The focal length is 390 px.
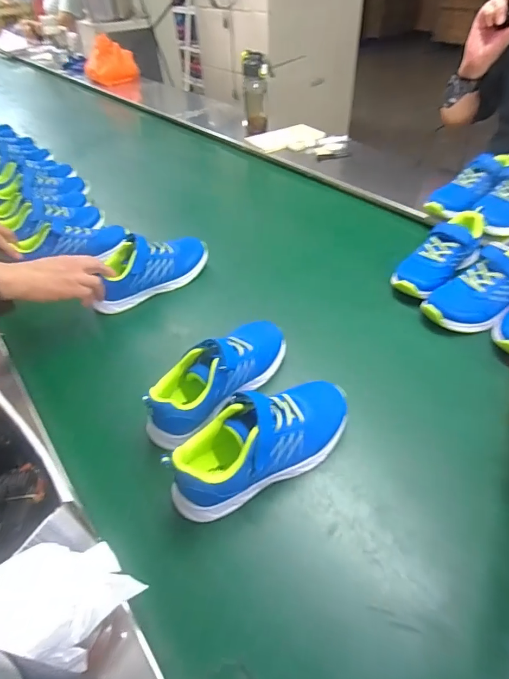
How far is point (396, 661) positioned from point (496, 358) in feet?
1.27

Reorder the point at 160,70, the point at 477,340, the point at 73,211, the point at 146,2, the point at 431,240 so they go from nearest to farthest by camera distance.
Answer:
1. the point at 477,340
2. the point at 431,240
3. the point at 73,211
4. the point at 146,2
5. the point at 160,70

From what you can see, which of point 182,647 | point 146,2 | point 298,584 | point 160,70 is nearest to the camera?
point 182,647

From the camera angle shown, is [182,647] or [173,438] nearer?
[182,647]

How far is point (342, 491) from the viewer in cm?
42.5

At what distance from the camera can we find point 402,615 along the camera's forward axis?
35.5 cm

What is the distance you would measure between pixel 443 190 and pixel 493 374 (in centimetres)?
41.5

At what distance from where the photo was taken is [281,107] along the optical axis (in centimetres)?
214.9

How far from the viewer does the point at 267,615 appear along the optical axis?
0.35 m

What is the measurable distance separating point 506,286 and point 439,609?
0.43 meters

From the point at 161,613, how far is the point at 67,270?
0.45 m

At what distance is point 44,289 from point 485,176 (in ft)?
2.63

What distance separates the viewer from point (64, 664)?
265mm

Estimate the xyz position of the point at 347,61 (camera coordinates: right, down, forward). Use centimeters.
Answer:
(52.1, -155.4, 210.9)

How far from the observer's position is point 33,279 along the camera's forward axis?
540 millimetres

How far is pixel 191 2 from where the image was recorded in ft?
6.71

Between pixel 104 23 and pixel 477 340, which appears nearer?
pixel 477 340

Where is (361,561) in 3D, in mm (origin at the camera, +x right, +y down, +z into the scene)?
(105, 217, 383)

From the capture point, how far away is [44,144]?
1.25 m

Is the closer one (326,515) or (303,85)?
(326,515)

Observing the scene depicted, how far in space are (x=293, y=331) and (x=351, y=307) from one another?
0.367ft

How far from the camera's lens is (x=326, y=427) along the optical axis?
44.4 centimetres

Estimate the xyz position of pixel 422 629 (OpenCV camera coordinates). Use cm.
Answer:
(14.9, 25.5, 34.5)
